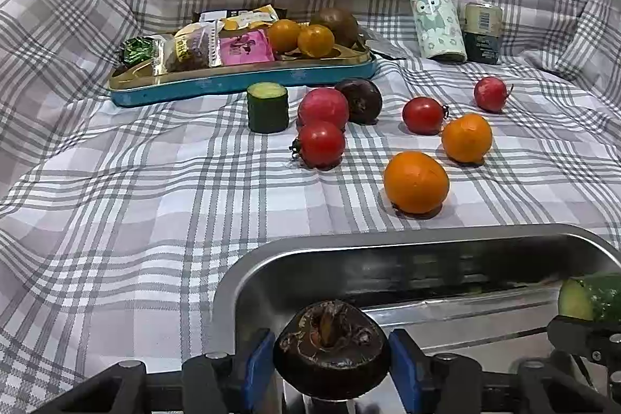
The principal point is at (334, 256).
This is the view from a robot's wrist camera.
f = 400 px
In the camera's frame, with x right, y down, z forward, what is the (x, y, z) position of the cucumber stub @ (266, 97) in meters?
(-0.054, -0.117, 0.299)
